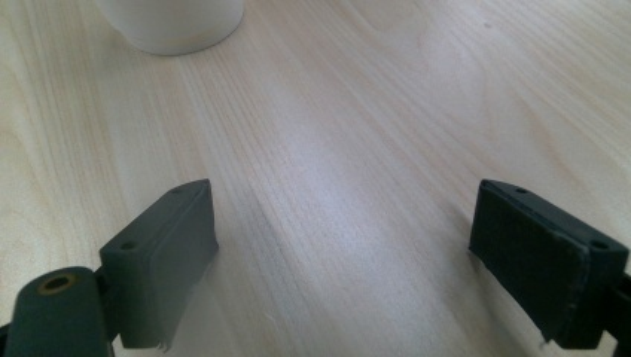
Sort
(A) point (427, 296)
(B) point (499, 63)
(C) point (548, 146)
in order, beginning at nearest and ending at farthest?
(A) point (427, 296)
(C) point (548, 146)
(B) point (499, 63)

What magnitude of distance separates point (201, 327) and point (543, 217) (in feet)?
0.304

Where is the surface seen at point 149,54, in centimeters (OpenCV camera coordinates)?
(-7.6, -5.7, 14.8)

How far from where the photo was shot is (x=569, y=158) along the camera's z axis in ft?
0.392

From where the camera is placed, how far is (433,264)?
102 millimetres

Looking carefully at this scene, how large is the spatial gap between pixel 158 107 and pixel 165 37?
3.3 centimetres

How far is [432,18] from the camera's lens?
0.517 feet

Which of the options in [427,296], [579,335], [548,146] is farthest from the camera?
[548,146]

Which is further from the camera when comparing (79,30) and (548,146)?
(79,30)

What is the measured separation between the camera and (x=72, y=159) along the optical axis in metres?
0.122

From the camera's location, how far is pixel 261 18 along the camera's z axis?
0.159 meters

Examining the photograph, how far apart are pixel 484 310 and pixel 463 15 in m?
0.137

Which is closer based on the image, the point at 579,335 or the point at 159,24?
the point at 579,335

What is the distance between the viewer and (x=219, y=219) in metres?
0.111

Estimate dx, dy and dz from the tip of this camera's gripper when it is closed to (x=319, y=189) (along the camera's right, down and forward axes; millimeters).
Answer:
(-7, -2, 3)

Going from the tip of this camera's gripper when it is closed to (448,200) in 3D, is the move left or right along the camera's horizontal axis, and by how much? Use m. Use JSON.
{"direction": "right", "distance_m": 0.038}

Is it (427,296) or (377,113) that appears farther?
(377,113)

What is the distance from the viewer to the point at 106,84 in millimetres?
140

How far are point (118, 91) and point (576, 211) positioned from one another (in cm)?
18.3

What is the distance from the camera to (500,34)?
5.97 inches

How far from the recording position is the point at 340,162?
12.0 cm

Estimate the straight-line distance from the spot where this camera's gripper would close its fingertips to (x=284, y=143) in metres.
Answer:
0.031

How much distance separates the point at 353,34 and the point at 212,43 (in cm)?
6.6

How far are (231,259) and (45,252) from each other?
6.2 centimetres

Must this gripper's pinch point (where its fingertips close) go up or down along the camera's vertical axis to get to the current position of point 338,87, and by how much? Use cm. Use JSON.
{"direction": "up", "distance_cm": 4.5}

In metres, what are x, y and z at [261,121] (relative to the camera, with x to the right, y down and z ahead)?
(-0.021, -0.023, 0.129)

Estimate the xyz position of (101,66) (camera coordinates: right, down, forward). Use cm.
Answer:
(-9.6, -5.0, 14.5)
